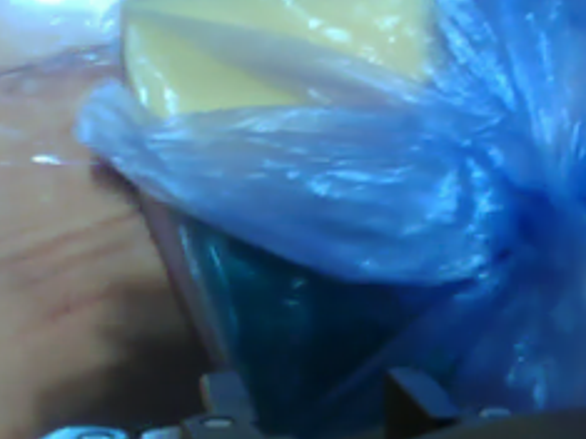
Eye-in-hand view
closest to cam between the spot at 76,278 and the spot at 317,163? In the depth comparison of the spot at 76,278 and the spot at 317,163, the closer one is the spot at 317,163.
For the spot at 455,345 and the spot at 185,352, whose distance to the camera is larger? From the camera's viewpoint, the farther of the spot at 455,345 and the spot at 185,352 is the spot at 185,352.
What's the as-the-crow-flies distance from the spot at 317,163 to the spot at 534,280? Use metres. As the crow flies, the spot at 317,163 to the spot at 534,280 is 0.078 m.
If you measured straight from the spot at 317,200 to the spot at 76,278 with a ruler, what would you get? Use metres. As the crow flies, the spot at 317,200 to the spot at 76,278 is 0.147 m.
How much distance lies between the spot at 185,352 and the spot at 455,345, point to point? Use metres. The spot at 185,352 and the spot at 455,345 are 0.124 m apart.
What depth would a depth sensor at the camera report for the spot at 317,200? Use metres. Judging by eye, the spot at 317,200 is 0.315 m from the camera.
